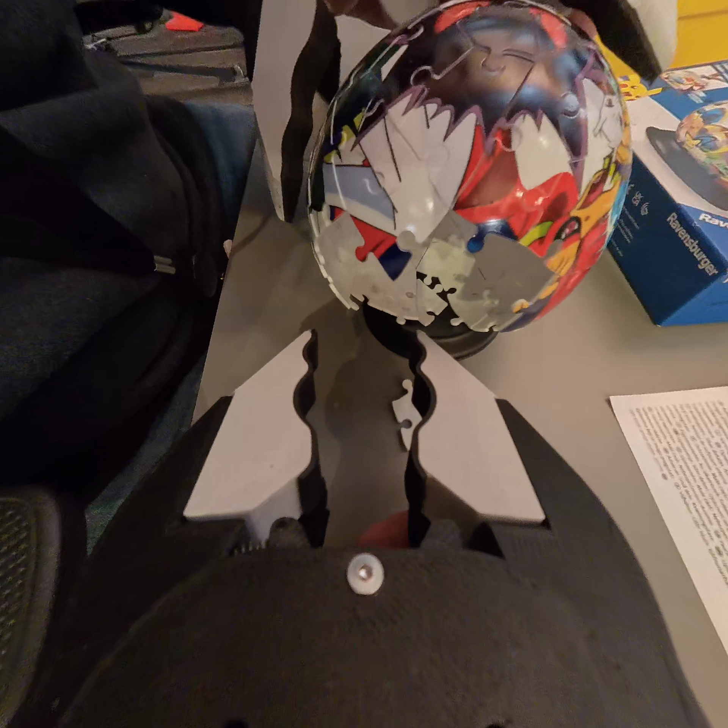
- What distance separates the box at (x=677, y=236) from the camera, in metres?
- ~0.166 metres
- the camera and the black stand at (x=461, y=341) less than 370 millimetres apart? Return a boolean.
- true
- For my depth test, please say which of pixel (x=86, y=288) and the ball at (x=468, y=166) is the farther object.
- pixel (x=86, y=288)
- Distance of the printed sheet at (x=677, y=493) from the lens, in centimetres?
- ~14.3 centimetres
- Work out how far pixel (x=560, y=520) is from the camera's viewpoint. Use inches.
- ~2.4 inches
